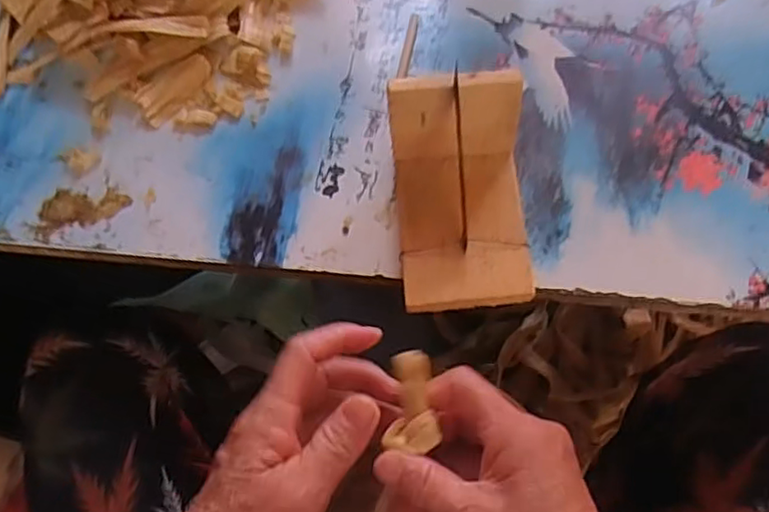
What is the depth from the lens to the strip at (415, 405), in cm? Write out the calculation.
Opposite edges: (421, 350), (408, 453)
Actual size across the line of sight ~ 5.1 cm
Size in pixels = sqrt((421 - 408)**2 + (453 - 350)**2) = 104 px
Focal length ~ 620 px
Depth = focal length * actual size / size in pixels = 620 * 5.1 / 104 = 30.4 cm
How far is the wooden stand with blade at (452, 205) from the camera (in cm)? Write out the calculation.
Opposite edges: (453, 71), (468, 308)
Actual size across the line of sight ~ 13.3 cm
Size in pixels = sqrt((468 - 453)**2 + (308 - 71)**2) = 237 px
Depth = focal length * actual size / size in pixels = 620 * 13.3 / 237 = 34.8 cm
